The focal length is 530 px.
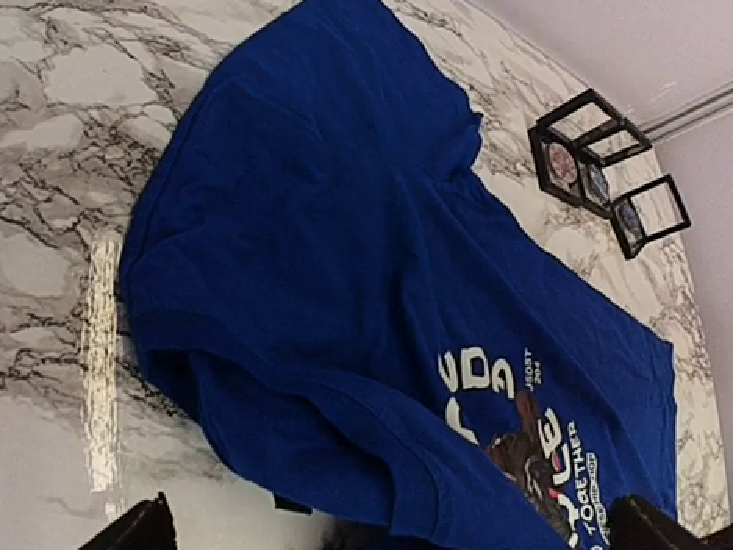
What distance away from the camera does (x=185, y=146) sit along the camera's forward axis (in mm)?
244

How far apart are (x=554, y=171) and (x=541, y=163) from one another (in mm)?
15

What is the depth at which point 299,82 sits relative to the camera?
12.09 inches

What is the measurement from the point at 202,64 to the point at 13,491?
0.765 feet

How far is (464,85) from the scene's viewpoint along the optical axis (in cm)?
44.3

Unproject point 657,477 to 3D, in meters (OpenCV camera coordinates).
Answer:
(0.302, 0.215, 0.467)

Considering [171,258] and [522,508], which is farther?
[171,258]

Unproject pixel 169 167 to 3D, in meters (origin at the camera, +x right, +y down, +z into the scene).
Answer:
(-0.094, -0.050, 0.235)

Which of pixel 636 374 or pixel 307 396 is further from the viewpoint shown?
pixel 636 374

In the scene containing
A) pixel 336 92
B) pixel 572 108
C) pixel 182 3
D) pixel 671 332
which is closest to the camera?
pixel 182 3

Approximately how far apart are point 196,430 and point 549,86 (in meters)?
0.54

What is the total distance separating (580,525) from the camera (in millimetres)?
354

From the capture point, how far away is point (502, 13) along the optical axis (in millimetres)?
565

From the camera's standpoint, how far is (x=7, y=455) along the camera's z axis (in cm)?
16.1

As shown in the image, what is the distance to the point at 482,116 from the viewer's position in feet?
1.38

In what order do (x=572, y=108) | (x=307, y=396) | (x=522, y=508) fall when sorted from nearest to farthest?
(x=522, y=508)
(x=307, y=396)
(x=572, y=108)

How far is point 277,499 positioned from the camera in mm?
225

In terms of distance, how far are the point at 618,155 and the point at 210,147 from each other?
18.73 inches

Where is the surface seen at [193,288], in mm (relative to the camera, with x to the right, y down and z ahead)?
(-72, 6, 212)

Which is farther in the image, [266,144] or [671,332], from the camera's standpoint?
[671,332]

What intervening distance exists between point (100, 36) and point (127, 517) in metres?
0.24

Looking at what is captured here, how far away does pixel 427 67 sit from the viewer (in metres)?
0.40

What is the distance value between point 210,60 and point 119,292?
0.15 meters
